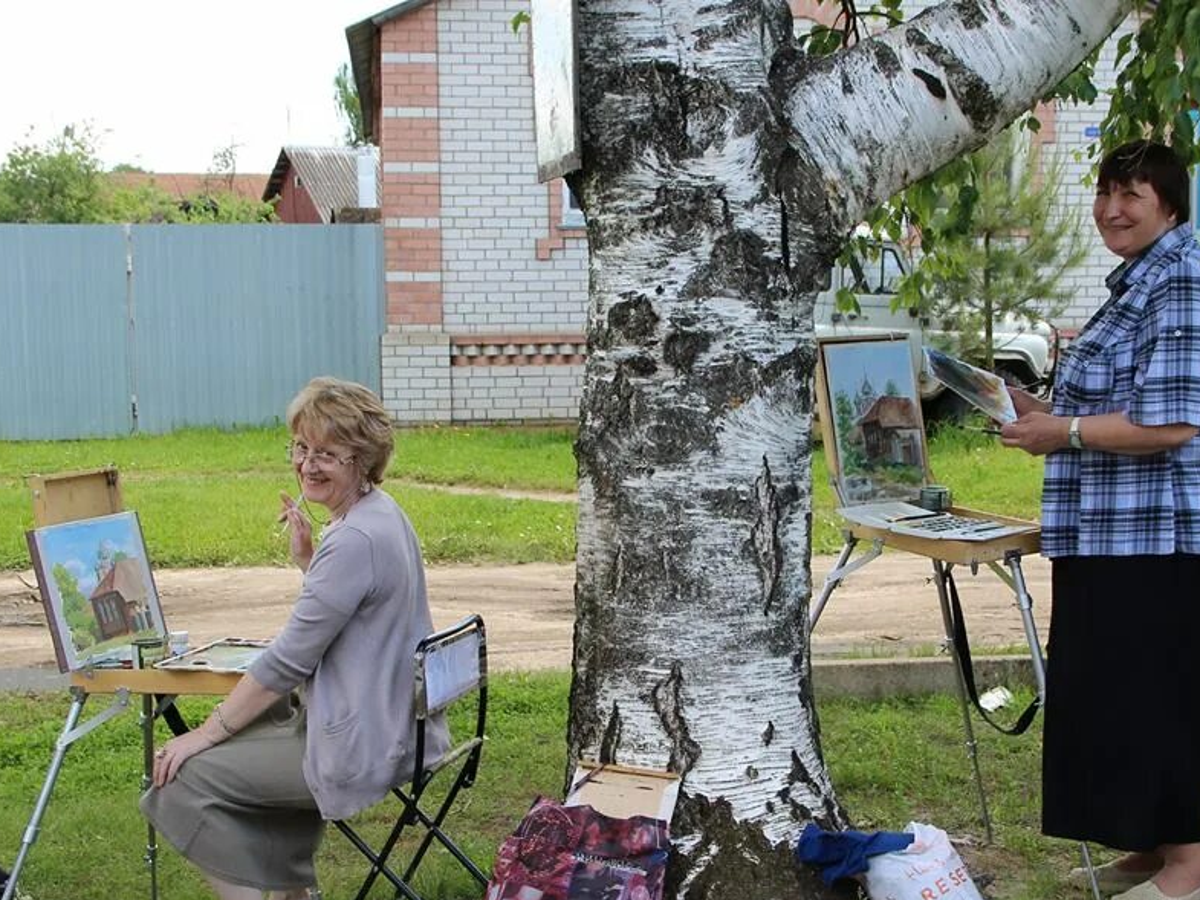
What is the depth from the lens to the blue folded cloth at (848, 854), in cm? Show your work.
Edges: (800, 835), (912, 843)
Physical span parallel to the image plane ≈ 27.4 cm
Span in the image = √((912 − 800)² + (843 − 835)²) = 112 px
Focal length ≈ 1650 px
Depth = focal length × physical span ÷ span in the image = 1650 × 27.4 ÷ 112 = 403.7 cm
